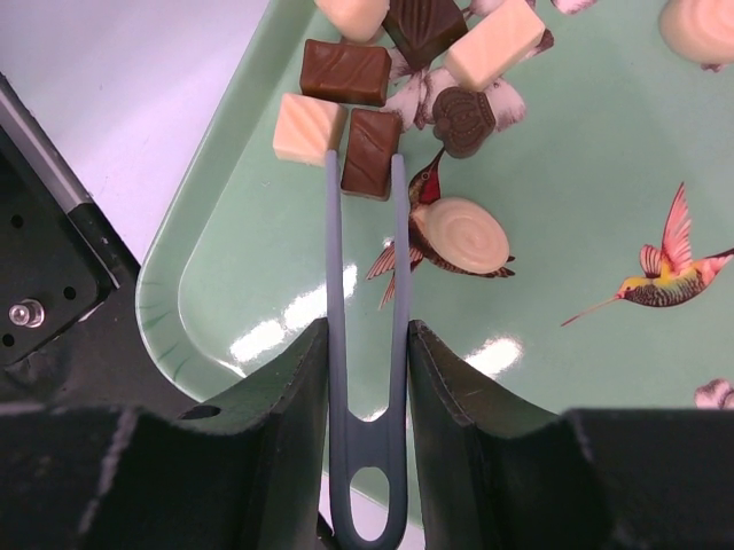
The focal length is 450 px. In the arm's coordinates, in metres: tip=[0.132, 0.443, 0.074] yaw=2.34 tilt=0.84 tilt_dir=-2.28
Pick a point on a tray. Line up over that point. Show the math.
Tray: at (219, 276)
Going straight down, the gripper lands at: (381, 308)
Gap right in the picture: about -0.074 m
Gap up in the picture: about 0.014 m
Picture right, in the arm's axes = (cos(yaw), sin(yaw)) = (cos(2.34), sin(2.34)) = (-0.696, 0.718)
Picture up, in the arm's axes = (-sin(yaw), cos(yaw)) = (-0.718, -0.696)
Move = gap right * picture right + gap up * picture up = -0.074 * (-0.696, 0.718) + 0.014 * (-0.718, -0.696) = (0.041, -0.063) m
New position = tip + move = (0.132, 0.443) + (0.041, -0.063) = (0.173, 0.380) m
Length of the move = sqrt(0.041^2 + (-0.063)^2) = 0.075 m
Lined up before moving (within 0.02 m)? 0.075 >= 0.02, so no
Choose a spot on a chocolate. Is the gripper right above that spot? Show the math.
Chocolate: at (345, 71)
Going straight down, the gripper lands at: (381, 308)
Gap right in the picture: about -0.011 m
Gap up in the picture: about 0.096 m
Picture right, in the arm's axes = (cos(yaw), sin(yaw)) = (cos(2.34), sin(2.34)) = (-0.696, 0.718)
Picture up, in the arm's axes = (-sin(yaw), cos(yaw)) = (-0.718, -0.696)
Move = gap right * picture right + gap up * picture up = -0.011 * (-0.696, 0.718) + 0.096 * (-0.718, -0.696) = (-0.061, -0.075) m
New position = tip + move = (0.132, 0.443) + (-0.061, -0.075) = (0.071, 0.368) m
Length of the move = sqrt((-0.061)^2 + (-0.075)^2) = 0.097 m
Lined up (within 0.02 m)? 0.097 >= 0.02, so no
